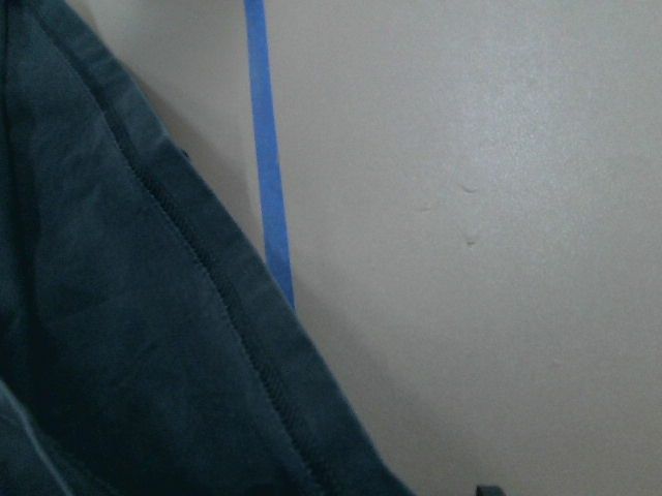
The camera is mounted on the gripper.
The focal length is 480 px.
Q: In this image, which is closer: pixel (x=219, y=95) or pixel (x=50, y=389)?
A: Pixel (x=50, y=389) is in front.
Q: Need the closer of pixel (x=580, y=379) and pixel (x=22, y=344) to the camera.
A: Pixel (x=580, y=379) is the nearer one.
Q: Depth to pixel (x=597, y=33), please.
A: Approximately 19.5cm.
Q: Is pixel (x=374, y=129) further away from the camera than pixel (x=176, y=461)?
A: yes
